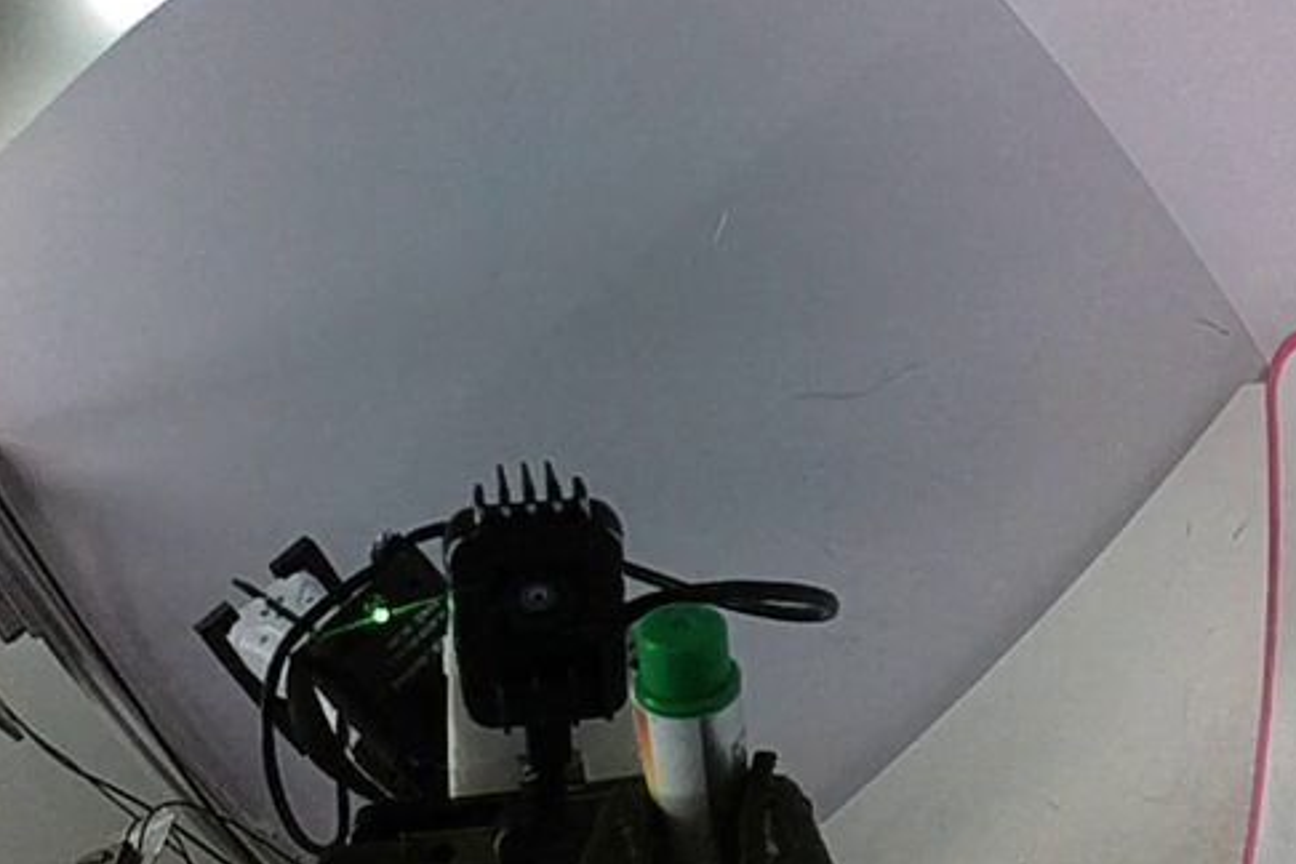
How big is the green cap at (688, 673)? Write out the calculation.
Real size ≈ 1.0 cm
Edge pixels: (688, 606), (688, 716)
Apparent size = 716 - 606 = 110 px
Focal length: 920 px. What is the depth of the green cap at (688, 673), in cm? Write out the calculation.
Distance from the camera = focal length · real size / apparent size = 920 · 1.0 / 110 = 8.4 cm
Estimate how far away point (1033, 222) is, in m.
0.830
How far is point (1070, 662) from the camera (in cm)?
68.1
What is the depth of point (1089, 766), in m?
0.556
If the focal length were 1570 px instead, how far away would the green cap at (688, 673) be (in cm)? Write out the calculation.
Distance from the camera = focal length · real size / apparent size = 1570 · 1.0 / 110 = 14.3 cm
